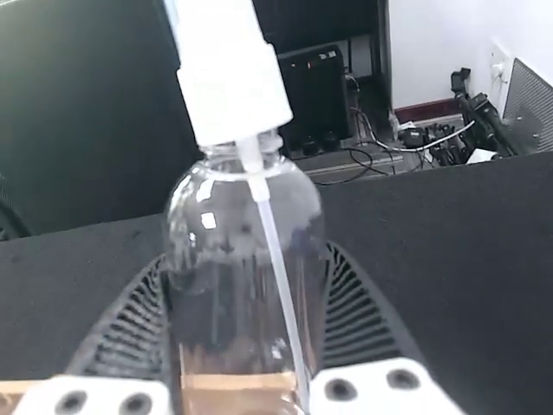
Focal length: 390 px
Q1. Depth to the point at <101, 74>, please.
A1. about 56.3 cm

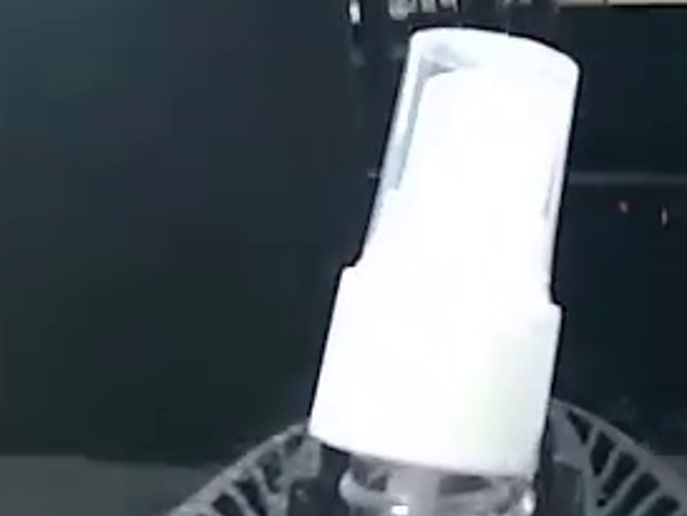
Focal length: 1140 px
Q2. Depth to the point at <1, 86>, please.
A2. about 64.4 cm

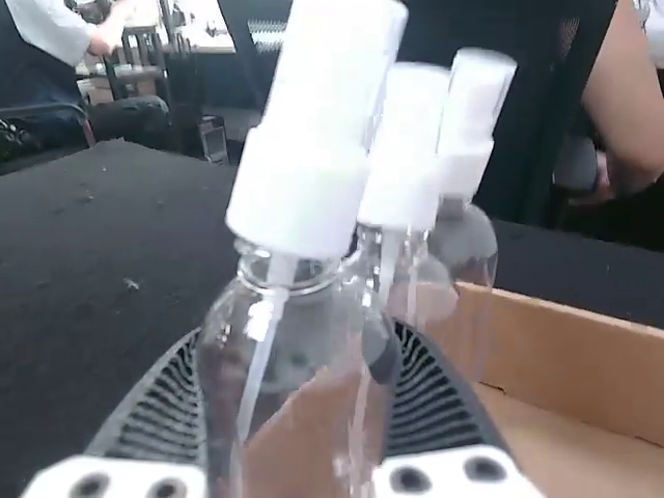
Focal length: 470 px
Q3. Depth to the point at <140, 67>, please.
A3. about 197.4 cm

